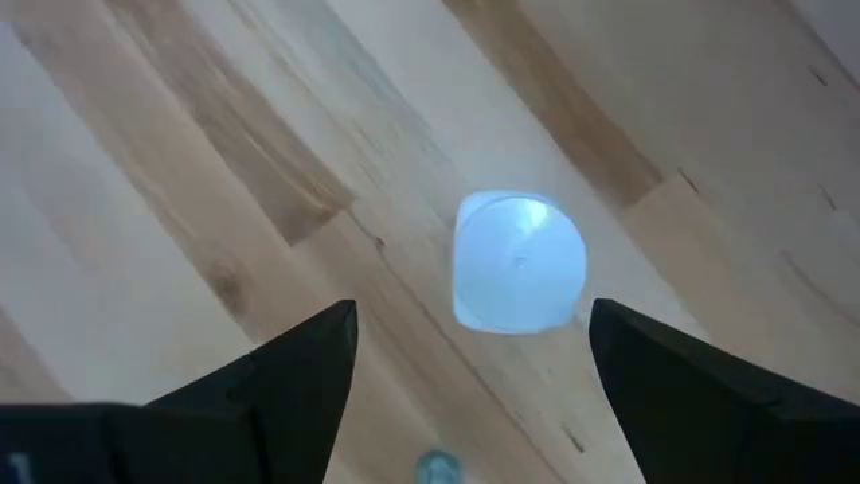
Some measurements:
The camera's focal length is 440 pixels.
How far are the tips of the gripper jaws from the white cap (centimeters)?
2.9 cm.

